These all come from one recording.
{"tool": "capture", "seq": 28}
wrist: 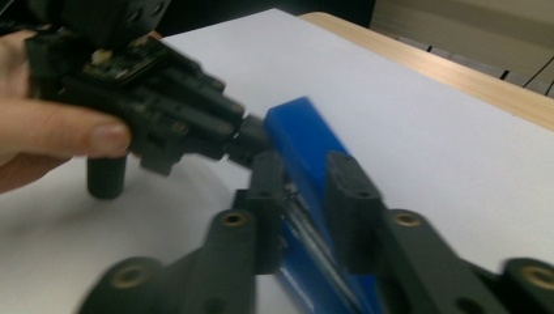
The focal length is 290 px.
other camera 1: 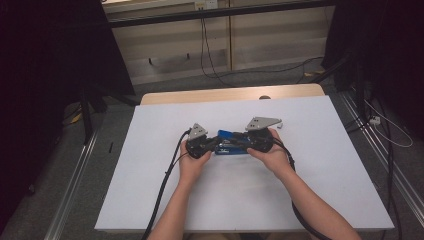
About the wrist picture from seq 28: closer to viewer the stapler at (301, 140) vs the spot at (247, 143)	The stapler at (301, 140).
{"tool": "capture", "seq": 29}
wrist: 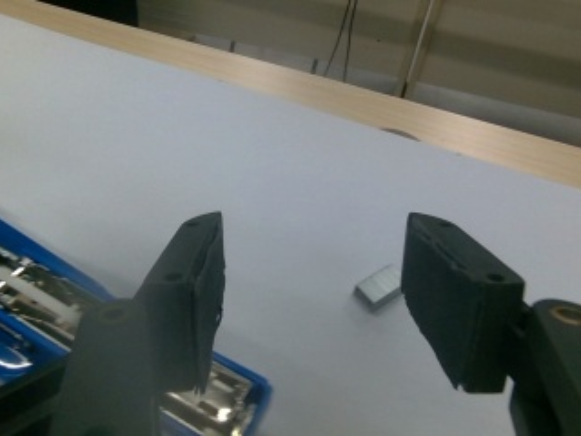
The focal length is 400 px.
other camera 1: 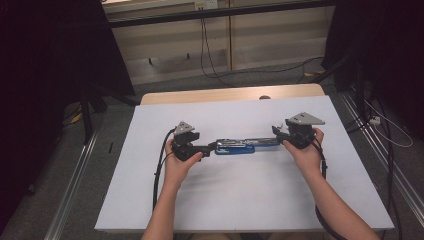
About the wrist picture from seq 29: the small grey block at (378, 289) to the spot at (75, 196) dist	17.3 centimeters.
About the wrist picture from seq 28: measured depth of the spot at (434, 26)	126.4 centimeters.
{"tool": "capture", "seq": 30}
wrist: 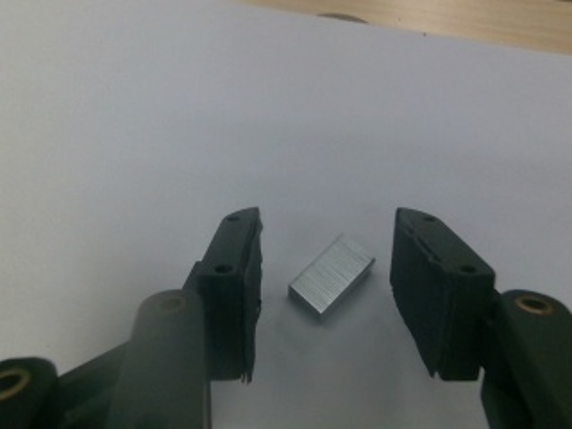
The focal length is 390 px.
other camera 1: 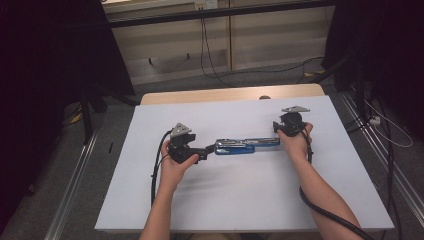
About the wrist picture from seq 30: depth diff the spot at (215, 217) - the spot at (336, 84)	-4.0 centimeters.
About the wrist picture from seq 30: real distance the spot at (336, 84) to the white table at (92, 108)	10.4 centimeters.
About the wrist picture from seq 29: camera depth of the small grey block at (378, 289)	18.4 centimeters.
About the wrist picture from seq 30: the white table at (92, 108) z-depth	16.1 centimeters.
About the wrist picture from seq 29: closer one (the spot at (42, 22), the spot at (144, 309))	The spot at (144, 309).
